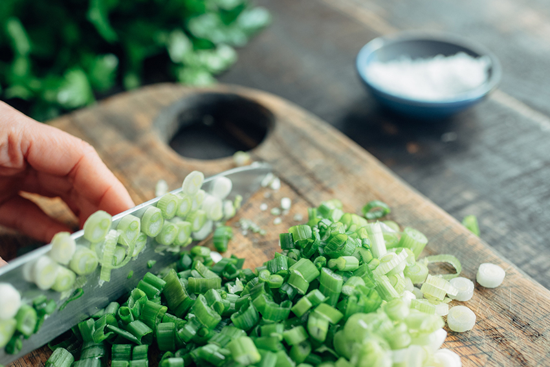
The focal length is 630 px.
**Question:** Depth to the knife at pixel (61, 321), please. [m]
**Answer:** 0.29 m

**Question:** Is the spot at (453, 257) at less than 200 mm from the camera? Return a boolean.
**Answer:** false

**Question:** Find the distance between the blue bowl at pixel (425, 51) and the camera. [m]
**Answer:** 0.44 m

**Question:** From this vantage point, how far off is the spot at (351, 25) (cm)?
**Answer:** 50 cm

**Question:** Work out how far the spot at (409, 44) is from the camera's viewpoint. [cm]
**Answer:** 44 cm

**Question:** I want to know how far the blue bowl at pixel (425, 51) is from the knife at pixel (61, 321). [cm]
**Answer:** 31 cm

